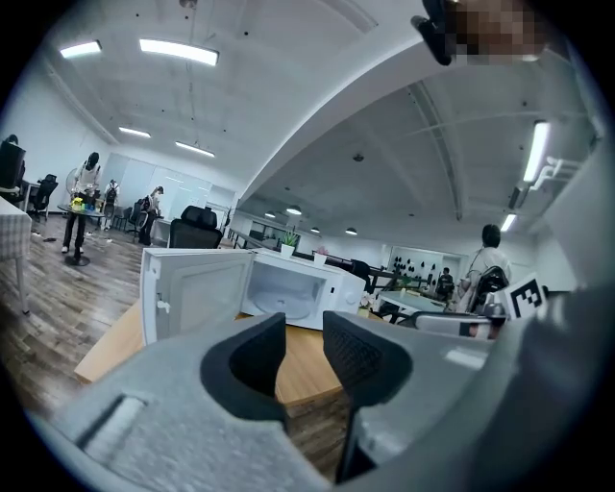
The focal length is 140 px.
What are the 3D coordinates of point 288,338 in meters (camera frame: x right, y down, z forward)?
(-0.062, 0.325, 0.439)

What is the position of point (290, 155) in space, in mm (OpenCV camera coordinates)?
(-210, -1128, 1681)

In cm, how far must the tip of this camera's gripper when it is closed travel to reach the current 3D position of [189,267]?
22.5

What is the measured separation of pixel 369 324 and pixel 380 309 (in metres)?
2.02

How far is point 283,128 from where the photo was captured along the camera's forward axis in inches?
100.53

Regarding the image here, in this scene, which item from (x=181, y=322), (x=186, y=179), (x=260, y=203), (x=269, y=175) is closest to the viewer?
(x=181, y=322)

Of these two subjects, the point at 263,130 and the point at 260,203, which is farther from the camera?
the point at 260,203

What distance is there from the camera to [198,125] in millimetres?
2545

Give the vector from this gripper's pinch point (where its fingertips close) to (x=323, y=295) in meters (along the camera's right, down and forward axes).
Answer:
(0.053, 0.142, 0.413)

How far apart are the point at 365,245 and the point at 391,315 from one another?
466.9 cm

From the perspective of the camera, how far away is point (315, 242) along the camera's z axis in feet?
19.45

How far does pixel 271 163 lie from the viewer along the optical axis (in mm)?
2016

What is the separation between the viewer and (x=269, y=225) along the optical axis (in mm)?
5520

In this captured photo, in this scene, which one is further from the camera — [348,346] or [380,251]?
[380,251]

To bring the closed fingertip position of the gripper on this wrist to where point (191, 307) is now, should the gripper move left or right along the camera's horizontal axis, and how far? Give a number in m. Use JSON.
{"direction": "left", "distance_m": 0.233}

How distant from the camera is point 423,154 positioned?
2006 millimetres

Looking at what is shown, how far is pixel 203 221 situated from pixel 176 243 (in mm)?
338

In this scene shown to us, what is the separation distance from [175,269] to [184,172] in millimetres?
5308

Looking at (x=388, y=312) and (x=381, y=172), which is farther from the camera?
(x=381, y=172)

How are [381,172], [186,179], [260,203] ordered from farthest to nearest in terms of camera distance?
1. [260,203]
2. [186,179]
3. [381,172]

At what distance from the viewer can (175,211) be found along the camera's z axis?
3.29 metres

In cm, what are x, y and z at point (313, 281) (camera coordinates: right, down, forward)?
(3.4, 19.7, 73.7)

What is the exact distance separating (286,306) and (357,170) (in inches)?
136.72

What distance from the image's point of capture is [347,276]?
19.60 inches

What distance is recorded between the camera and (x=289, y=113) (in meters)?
2.17

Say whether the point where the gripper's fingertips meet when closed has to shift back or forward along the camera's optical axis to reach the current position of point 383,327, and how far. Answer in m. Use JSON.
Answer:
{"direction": "back", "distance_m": 0.044}

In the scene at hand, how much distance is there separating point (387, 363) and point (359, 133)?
3.03m
